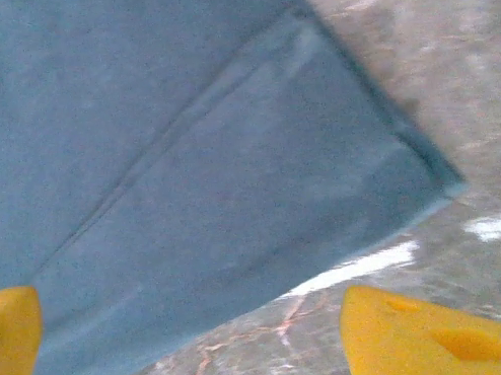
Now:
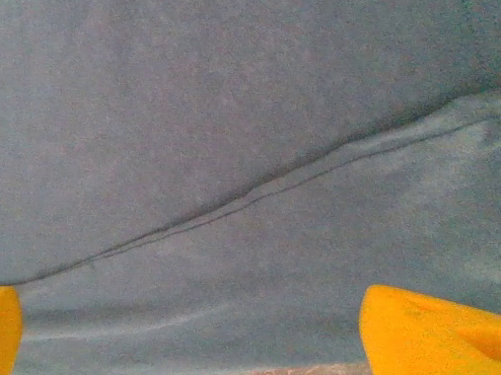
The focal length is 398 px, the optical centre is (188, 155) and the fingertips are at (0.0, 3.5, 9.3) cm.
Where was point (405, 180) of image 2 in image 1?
[234, 130]
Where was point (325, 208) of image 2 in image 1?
[186, 174]
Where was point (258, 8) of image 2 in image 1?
[85, 21]
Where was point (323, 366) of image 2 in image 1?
[239, 321]
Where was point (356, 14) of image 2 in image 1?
[154, 3]
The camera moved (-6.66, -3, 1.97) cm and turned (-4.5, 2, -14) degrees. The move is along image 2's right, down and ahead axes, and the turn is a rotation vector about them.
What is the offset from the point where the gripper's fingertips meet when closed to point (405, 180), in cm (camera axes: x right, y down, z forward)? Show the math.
In image 1: (234, 130)
Lens distortion: small
Without the rotation = (234, 130) rotated by (4.5, -2, 14) degrees = (229, 109)
Disparity in x = 229 - 405 = -176 px
Pixels from centre = 229 - 188 = 41 px
Depth = (focal length * move right - pixels from centre * move ahead) / disparity = (398 * (-6.66) - 41 * 1.97) / (-176) = (-2650.68 - 80.77) / (-176) = -2731.45 / (-176) = 15.5 cm
Right of the camera = (x - centre x) * depth / focal length = (405 - 188) * 15.5 / 398 = 8.5 cm
Down from the camera = (y - centre y) * depth / focal length = (180 - 155) * 15.5 / 398 = 1.0 cm
Offset = (right, down, depth) - fingertips = (8.5, 1.0, 15.5) - (0.0, 3.5, 9.3) = (8.5, -2.5, 6.2) cm
Would the fingertips close on that exact spot? no
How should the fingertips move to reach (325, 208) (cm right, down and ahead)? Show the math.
In image 1: (186, 174)
Lens distortion: small
Without the rotation = (186, 174) rotated by (4.5, -2, 14) degrees = (171, 140)
Disparity in x = 171 - 325 = -154 px
Pixels from centre = 171 - 188 = -17 px
Depth = (focal length * move right - pixels from centre * move ahead) / disparity = (398 * (-6.66) - (-17) * 1.97) / (-154) = (-2650.68 - (-33.49)) / (-154) = -2617.19 / (-154) = 17.0 cm
Right of the camera = (x - centre x) * depth / focal length = (325 - 188) * 17.0 / 398 = 5.9 cm
Down from the camera = (y - centre y) * depth / focal length = (208 - 155) * 17.0 / 398 = 2.3 cm
Offset = (right, down, depth) - fingertips = (5.9, 2.3, 17.0) - (0.0, 3.5, 9.3) = (5.9, -1.2, 7.7) cm
Would the fingertips close on that exact spot? no
